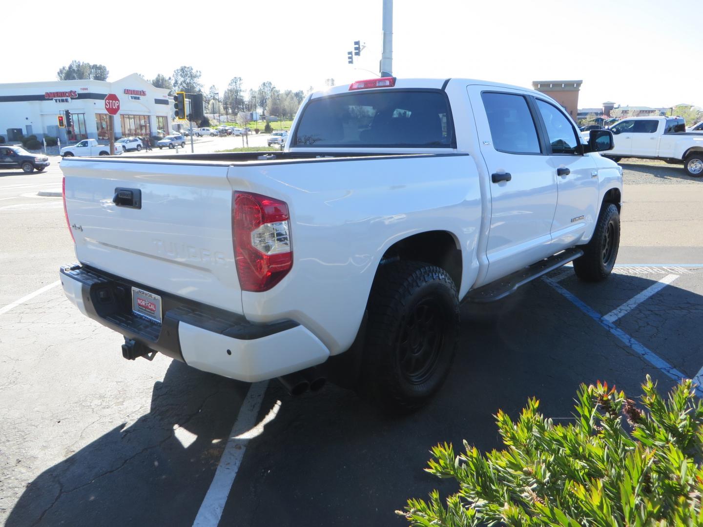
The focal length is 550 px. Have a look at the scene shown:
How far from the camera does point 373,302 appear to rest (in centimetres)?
304

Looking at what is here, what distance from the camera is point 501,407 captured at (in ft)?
11.6

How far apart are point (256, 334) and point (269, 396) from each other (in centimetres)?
140

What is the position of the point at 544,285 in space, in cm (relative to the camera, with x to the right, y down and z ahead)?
(223, 26, 634)

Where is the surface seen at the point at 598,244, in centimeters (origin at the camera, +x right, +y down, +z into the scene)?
(272, -21, 603)

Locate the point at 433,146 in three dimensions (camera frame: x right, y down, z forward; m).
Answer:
(0.61, -0.87, 4.07)

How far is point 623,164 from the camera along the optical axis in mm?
23641

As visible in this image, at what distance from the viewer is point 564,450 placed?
1.40 meters

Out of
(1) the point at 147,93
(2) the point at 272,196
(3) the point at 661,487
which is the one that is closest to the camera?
(3) the point at 661,487

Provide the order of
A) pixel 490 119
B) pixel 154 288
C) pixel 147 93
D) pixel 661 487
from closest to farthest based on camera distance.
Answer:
pixel 661 487
pixel 154 288
pixel 490 119
pixel 147 93

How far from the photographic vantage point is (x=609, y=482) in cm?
125

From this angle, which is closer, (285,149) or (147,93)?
(285,149)

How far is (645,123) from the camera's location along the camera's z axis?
2084 centimetres

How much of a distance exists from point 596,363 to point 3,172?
33.6 meters

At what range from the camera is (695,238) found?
915 centimetres

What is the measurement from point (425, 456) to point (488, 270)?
5.03ft

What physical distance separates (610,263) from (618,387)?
124 inches

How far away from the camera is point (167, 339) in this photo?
107 inches

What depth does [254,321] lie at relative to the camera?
8.36ft

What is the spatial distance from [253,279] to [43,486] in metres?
1.56

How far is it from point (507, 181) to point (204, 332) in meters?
2.48

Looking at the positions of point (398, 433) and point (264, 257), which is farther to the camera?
point (398, 433)

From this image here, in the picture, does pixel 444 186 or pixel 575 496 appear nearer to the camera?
pixel 575 496
